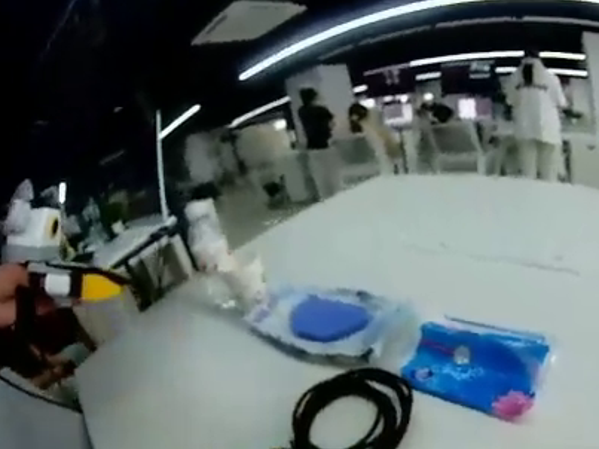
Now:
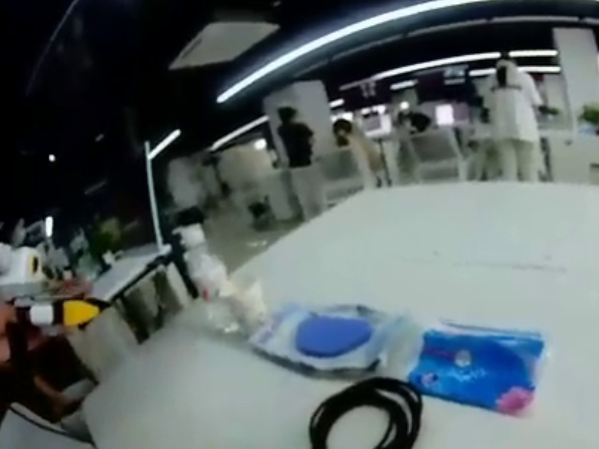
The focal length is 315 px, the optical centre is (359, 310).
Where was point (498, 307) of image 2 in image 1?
[504, 304]
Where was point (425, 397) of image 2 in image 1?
[417, 393]
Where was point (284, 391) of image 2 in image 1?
[274, 373]
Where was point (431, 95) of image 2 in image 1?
[455, 88]
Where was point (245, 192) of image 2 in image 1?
[261, 171]
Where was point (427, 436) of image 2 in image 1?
[416, 433]
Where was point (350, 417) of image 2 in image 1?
[336, 406]
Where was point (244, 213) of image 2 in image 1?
[259, 191]
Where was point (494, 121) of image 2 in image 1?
[517, 119]
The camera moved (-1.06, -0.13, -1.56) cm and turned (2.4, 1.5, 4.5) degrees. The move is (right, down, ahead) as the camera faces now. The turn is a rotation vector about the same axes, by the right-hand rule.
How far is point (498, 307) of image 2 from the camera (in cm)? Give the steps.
In image 1: (504, 304)
Lens distortion: too large to triangulate
Estimated depth ≈ 37.8 cm
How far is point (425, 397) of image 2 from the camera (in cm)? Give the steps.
In image 1: (417, 393)
Lens distortion: small
Without the rotation = (417, 393) rotated by (-2.4, -1.5, -4.5) degrees = (416, 402)
Shift in x = 416 - 425 = -9 px, too small to triangulate
Estimated depth ≈ 29.3 cm
